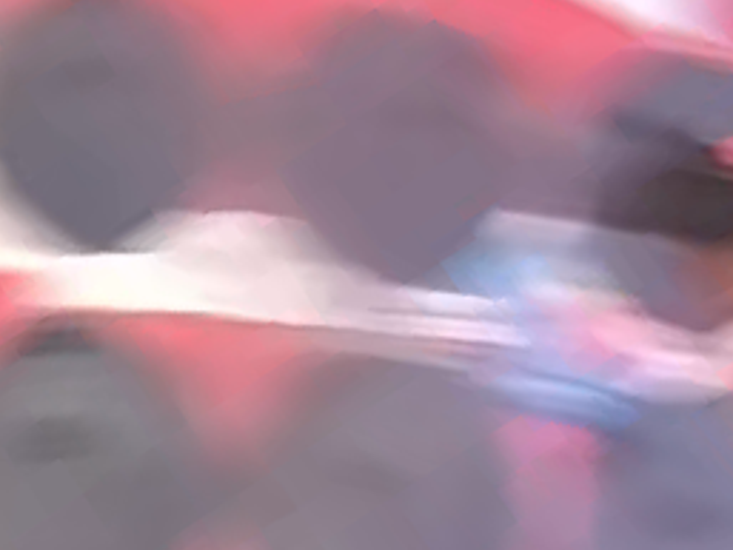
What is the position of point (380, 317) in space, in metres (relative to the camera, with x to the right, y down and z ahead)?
(0.006, 0.022, 0.851)

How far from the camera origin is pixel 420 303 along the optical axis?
0.85 meters

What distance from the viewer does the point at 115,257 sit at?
0.84 metres

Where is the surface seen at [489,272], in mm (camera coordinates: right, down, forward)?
(62, -2, 857)

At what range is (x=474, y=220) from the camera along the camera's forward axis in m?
0.86

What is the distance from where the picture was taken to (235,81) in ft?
2.77

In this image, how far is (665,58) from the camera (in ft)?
2.96

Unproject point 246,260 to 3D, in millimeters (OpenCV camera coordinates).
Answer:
(-63, -7, 846)

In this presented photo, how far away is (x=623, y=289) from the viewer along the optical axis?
85.3cm

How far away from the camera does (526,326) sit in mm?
852

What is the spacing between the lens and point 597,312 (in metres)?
0.85

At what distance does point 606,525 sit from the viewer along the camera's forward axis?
831 millimetres
